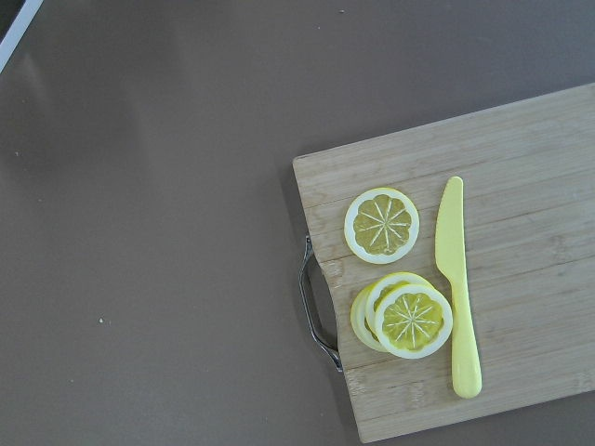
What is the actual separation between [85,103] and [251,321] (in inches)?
8.71

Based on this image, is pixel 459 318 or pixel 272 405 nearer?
pixel 459 318

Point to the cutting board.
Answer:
(521, 167)

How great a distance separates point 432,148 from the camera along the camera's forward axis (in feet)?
1.082

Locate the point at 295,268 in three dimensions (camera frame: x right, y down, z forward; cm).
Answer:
(-0.2, 3.6, 35.4)

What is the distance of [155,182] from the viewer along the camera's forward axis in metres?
0.351

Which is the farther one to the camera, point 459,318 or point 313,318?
point 313,318

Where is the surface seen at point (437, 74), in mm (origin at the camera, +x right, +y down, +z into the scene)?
(110, -119, 342)

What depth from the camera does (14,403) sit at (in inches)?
14.43

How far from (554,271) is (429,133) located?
0.478 feet

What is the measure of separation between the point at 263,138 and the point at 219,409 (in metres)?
0.228

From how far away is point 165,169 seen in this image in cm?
35.0

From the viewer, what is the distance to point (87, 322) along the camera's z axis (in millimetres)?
360

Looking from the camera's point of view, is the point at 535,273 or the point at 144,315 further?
the point at 144,315

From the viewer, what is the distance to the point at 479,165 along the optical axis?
0.330 meters

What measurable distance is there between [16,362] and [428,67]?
0.418 m

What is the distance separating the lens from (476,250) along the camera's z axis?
335 millimetres

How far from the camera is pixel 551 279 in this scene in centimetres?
33.5
